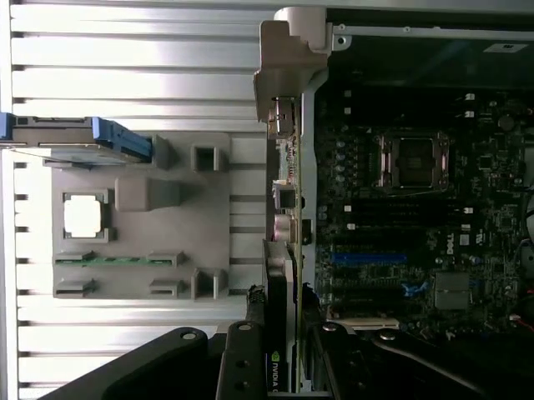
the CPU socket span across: 0.086 m
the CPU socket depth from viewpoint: 0.398 m
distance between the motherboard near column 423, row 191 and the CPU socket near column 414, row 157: 0.042 m
